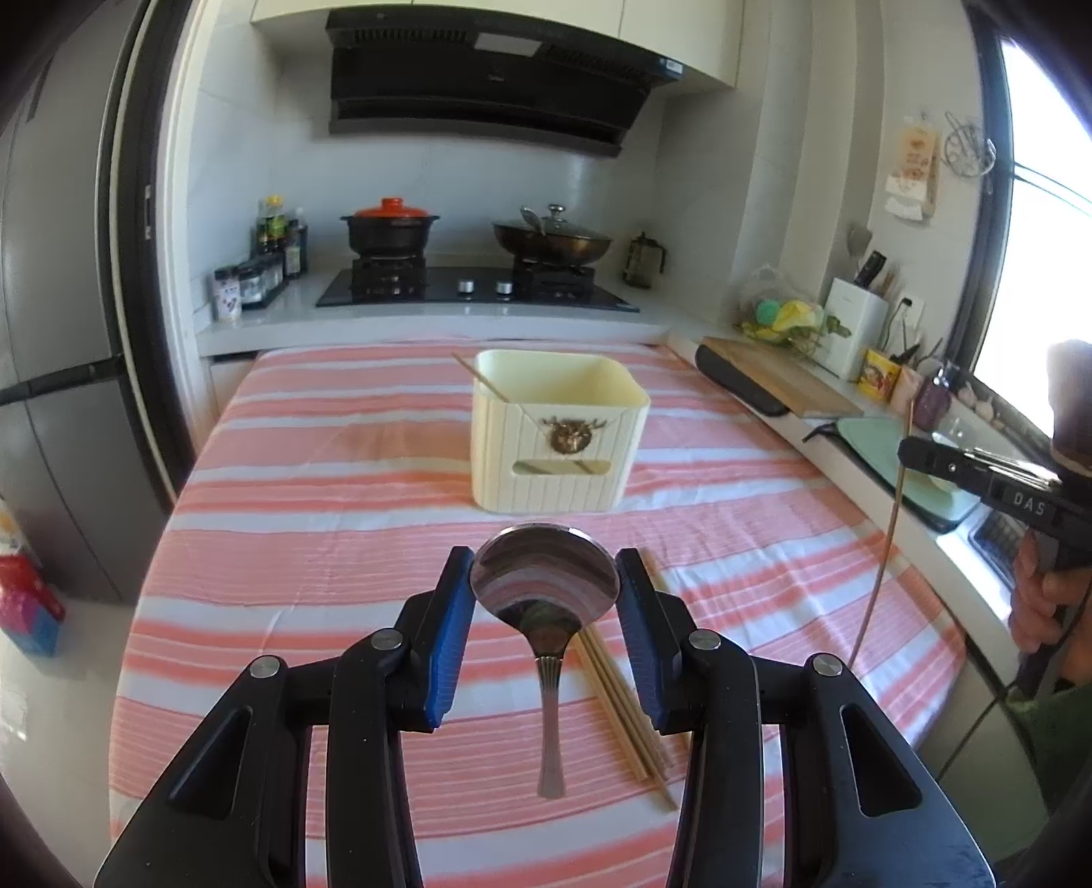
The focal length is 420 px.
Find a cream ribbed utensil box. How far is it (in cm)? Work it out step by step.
Location: (551, 451)
Opposite edges: (471, 429), (638, 439)
Size in the image = sqrt((638 - 471)^2 + (439 - 429)^2) = 167 px
Physical size ≈ 15.7 cm
Depth = focal length * physical size / size in the image = 420 * 15.7 / 167 = 39.5 cm
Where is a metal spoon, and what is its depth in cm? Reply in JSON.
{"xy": [547, 580], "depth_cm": 9.8}
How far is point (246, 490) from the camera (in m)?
0.373
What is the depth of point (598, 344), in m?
0.878
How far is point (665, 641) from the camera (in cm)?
7.2
